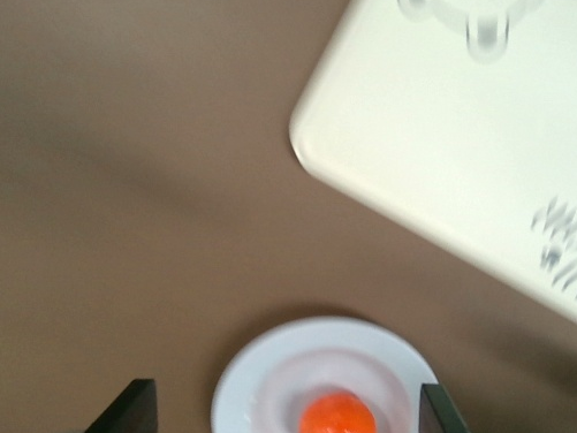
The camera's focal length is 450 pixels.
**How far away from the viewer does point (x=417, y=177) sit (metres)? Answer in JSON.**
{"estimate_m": 0.389}

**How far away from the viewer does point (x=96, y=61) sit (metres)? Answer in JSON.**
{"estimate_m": 0.387}

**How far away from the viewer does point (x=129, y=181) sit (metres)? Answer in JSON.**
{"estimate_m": 0.405}

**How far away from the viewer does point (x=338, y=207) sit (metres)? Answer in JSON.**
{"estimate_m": 0.403}

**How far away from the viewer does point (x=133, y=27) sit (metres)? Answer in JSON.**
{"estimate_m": 0.380}

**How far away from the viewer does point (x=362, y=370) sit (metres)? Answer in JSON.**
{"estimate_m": 0.425}

